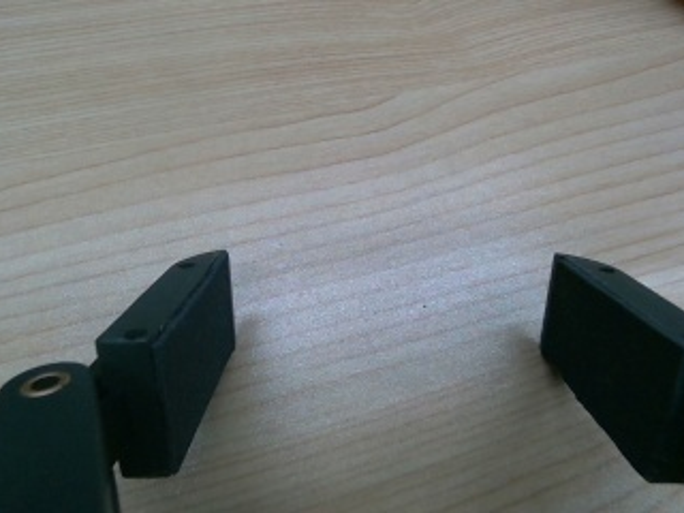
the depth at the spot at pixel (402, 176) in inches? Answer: Approximately 5.1 inches.
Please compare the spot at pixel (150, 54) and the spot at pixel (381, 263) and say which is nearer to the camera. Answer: The spot at pixel (381, 263) is nearer.
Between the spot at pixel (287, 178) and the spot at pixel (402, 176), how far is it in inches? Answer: My estimate is 1.3 inches.
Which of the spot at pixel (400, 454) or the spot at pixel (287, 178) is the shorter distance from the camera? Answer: The closer one is the spot at pixel (400, 454).
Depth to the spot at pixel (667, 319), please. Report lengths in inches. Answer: The spot at pixel (667, 319) sits about 2.6 inches away.
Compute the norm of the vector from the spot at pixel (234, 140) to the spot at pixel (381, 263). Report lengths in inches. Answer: About 2.3 inches apart.
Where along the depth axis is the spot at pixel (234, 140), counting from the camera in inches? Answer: It's 5.3 inches away.
